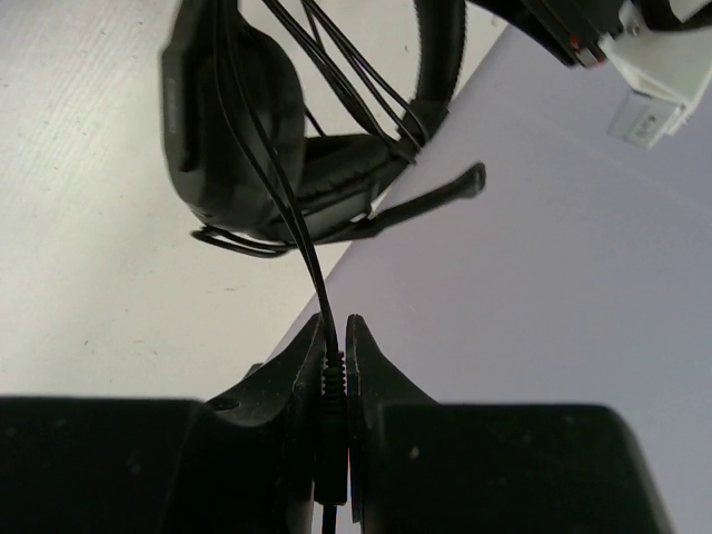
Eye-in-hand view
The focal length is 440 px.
farther from lens, pixel (30, 155) or pixel (255, 31) - pixel (30, 155)
distance from camera to pixel (582, 306) - 642mm
depth to pixel (347, 233) - 256mm
pixel (166, 406) z distance from camera - 34mm
pixel (122, 37) z distance from camera - 313mm
